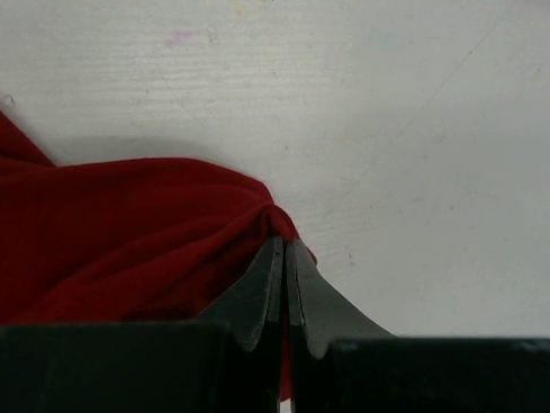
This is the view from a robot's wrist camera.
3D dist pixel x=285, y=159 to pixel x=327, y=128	0.027 m
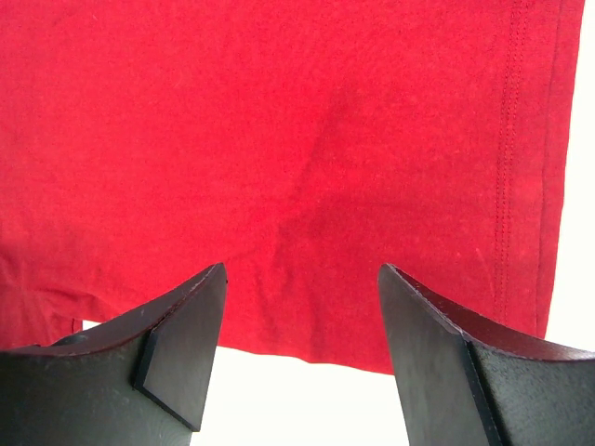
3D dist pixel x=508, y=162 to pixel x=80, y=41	0.327 m
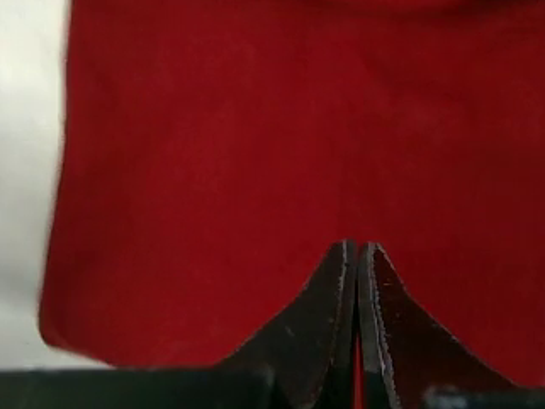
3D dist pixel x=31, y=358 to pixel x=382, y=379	0.315 m
